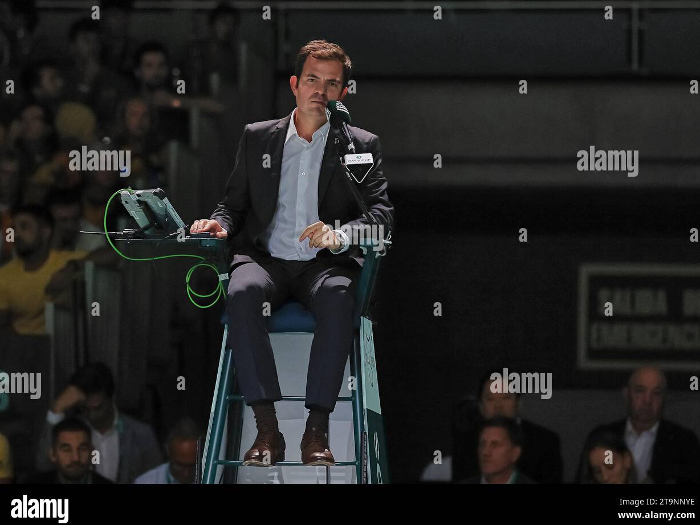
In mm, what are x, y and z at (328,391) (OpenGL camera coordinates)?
(-62, -377, -7399)

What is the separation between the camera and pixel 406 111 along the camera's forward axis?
10.7 m

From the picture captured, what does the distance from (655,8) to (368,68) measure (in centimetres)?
130

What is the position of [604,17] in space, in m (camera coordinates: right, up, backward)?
(1.11, 1.06, -11.02)

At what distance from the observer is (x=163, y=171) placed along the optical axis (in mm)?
10837

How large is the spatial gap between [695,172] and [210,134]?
84.0 inches

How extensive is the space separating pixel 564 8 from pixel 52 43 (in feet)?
8.10

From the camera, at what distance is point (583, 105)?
10624 millimetres

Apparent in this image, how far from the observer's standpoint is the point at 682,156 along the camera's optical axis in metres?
10.5

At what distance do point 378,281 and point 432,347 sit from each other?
0.36m

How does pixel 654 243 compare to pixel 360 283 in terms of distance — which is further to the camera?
pixel 654 243

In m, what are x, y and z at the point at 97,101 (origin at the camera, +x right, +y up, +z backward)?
(-1.15, 0.73, -11.51)

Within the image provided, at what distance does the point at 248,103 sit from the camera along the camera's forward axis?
36.2ft

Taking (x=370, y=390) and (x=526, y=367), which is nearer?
(x=370, y=390)

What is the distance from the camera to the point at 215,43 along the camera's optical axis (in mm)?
11352

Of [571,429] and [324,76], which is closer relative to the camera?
[324,76]

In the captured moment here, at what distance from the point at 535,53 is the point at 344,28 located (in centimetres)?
84

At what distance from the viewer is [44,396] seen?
33.1ft

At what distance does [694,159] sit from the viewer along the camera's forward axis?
34.6 feet

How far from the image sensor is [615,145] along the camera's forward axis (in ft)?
34.5

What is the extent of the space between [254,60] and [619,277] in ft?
6.15
